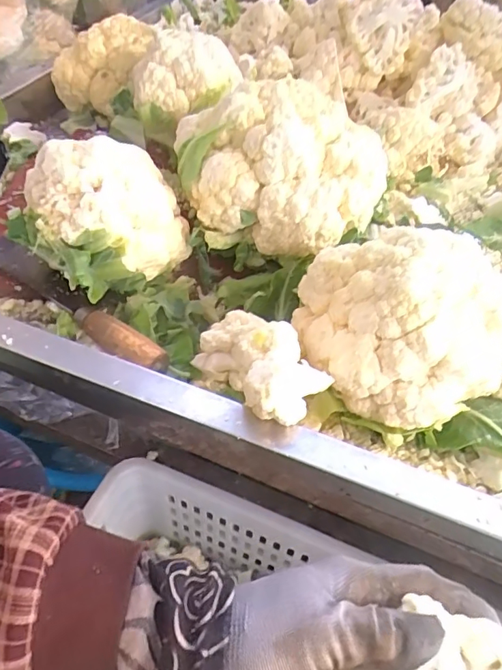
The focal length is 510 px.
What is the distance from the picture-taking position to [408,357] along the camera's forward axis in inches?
14.89

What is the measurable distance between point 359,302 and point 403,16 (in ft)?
1.688

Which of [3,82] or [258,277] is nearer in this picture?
[258,277]

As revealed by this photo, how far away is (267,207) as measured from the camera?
471 millimetres

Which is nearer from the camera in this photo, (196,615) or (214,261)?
(196,615)

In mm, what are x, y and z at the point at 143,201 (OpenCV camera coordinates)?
(-99, -123, 471)

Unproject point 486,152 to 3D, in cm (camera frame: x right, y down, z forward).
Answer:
(32.8, -25.4, 71.0)

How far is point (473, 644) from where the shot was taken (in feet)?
0.801

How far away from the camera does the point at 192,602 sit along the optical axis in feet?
0.777

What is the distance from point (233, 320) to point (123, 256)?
11.9 cm

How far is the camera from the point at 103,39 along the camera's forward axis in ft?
2.166

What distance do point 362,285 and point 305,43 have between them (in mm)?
583

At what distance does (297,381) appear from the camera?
15.29 inches

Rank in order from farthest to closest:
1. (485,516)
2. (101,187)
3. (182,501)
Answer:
(182,501) → (101,187) → (485,516)

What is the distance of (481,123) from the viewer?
728mm

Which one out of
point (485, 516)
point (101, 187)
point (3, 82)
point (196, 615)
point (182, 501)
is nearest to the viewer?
point (196, 615)

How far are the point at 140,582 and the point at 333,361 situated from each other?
227mm

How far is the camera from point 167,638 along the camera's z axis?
0.224 metres

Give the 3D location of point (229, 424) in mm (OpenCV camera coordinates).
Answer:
(-16, 68, 390)

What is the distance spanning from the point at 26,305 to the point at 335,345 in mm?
336

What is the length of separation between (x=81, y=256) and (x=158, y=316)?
0.090 metres

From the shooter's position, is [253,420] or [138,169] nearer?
[253,420]

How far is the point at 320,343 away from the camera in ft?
1.418
